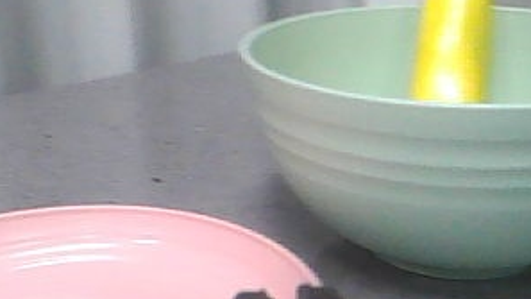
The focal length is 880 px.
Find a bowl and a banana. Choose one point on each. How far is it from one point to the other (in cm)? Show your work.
Bowl: pixel (488, 188), depth: about 32.2 cm
Banana: pixel (453, 45), depth: about 45.5 cm
Difference across the image: about 6.8 cm
Depth difference = 45.5 - 32.2 = 13.3 cm
Total distance = sqrt(difference across the image^2 + depth difference^2) = sqrt(6.8^2 + 13.3^2) = 14.9 cm
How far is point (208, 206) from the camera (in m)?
0.47
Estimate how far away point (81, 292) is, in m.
0.38
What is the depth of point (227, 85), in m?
0.69
